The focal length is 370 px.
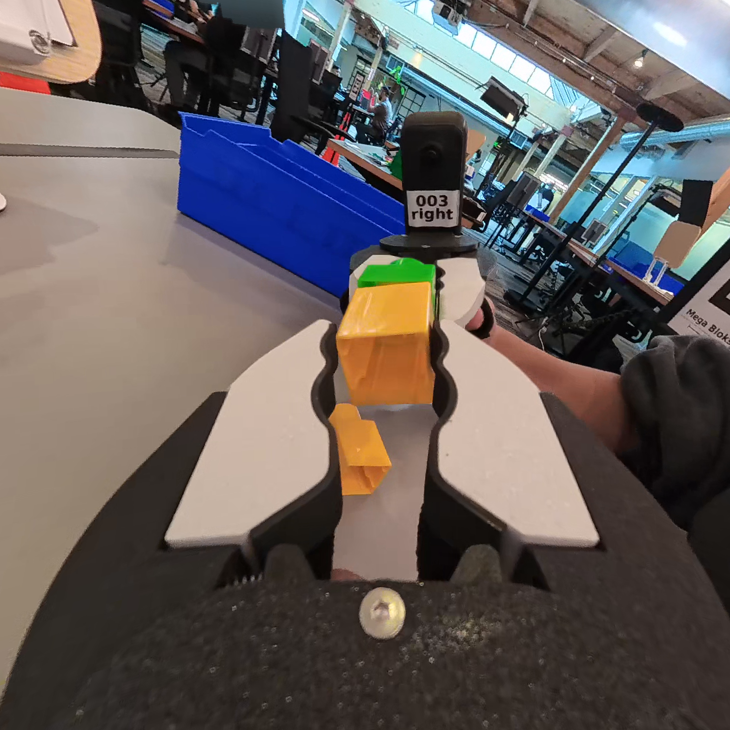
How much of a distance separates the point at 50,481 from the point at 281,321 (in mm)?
217

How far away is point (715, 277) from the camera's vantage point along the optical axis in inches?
23.24

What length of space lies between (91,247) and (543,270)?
4046mm

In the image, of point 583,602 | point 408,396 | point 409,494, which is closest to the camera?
point 583,602

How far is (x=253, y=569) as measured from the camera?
6.7 cm

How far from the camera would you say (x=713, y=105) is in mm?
4357

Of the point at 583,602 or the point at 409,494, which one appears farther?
the point at 409,494

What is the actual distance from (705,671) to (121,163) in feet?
2.10

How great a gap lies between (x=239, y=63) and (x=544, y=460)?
3912mm

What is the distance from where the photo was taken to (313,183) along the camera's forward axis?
1.900 ft

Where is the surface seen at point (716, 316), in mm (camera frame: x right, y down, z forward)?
(584, -83, 583)

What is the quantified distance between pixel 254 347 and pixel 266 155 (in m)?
0.40

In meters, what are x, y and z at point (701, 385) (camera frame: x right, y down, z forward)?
(0.337, 0.019, 0.355)

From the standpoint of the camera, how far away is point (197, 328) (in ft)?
1.01

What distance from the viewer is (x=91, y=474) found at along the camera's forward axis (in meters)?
0.19

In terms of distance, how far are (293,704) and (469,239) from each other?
0.913 feet

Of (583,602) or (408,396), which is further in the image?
(408,396)

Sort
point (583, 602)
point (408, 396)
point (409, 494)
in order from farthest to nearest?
point (409, 494), point (408, 396), point (583, 602)

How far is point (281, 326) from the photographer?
36.0cm

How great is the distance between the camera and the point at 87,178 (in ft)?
1.37

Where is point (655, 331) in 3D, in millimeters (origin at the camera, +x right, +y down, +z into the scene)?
(550, -65, 673)

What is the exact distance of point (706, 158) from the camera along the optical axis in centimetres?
444.7
